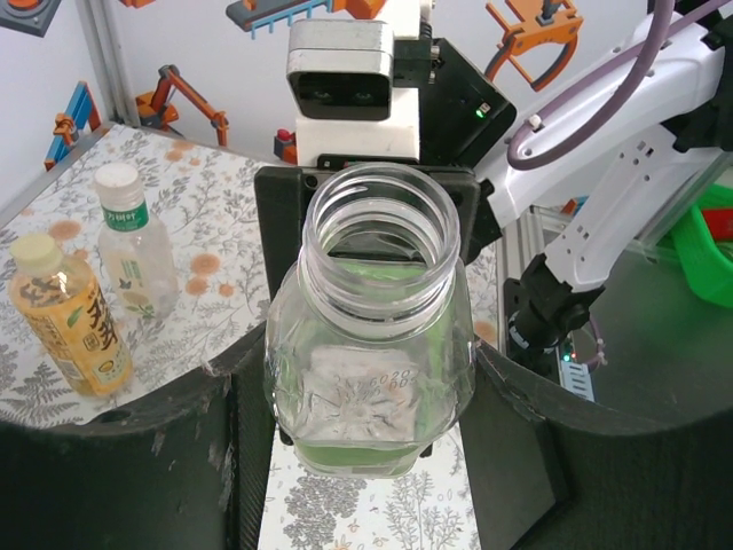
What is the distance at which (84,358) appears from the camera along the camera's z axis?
1.363 ft

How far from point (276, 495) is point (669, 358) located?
23.51 inches

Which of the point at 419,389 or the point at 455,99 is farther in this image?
the point at 455,99

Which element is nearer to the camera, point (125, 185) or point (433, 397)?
point (433, 397)

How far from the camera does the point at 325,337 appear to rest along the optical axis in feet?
0.36

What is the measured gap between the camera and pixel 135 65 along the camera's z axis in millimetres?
786

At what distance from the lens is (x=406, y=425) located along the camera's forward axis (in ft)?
0.37

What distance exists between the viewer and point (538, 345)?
601 millimetres

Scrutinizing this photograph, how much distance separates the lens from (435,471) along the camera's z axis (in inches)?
19.63

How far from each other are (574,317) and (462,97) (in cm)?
37.0

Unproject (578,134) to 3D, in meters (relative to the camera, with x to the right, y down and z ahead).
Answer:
(0.145, -0.095, 0.298)

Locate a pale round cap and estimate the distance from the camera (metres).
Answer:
[37,249], 0.342 metres

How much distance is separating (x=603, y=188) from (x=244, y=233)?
0.48 meters

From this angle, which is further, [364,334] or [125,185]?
[125,185]

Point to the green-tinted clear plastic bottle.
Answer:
(369,345)

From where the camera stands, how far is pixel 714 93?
0.32 m

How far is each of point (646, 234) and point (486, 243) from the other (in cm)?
61.7

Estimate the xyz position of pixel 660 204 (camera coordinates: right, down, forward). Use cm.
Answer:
(28.4, -6.8, 42.4)

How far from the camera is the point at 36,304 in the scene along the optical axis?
1.180ft

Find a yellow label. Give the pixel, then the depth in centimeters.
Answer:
[70,327], 38.2 centimeters

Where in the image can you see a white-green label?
(126, 218)

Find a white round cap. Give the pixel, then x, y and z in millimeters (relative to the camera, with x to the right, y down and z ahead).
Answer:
[118, 180], at (-229, -90, 418)
